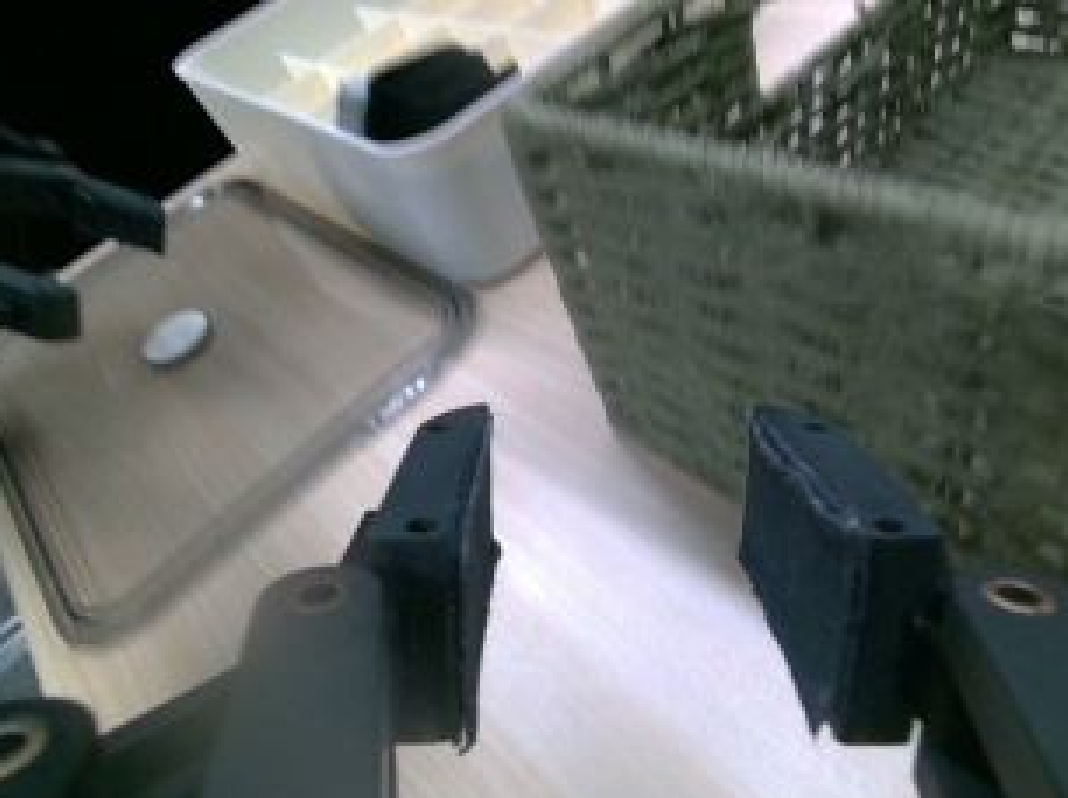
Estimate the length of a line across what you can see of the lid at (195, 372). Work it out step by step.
Real size ≈ 20.2 cm
Edges: (18, 519), (358, 238)
Size in pixels = √((358 − 18)² + (519 − 238)²) = 441 px
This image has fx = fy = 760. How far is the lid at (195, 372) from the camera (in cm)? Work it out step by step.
Depth = focal length × real size / size in pixels = 760 × 20.2 / 441 = 34.8 cm
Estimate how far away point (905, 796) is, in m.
0.17
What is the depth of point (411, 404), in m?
0.30
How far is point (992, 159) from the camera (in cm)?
28.5
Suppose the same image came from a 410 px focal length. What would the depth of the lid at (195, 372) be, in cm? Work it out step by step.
Depth = focal length × real size / size in pixels = 410 × 20.2 / 441 = 18.8 cm
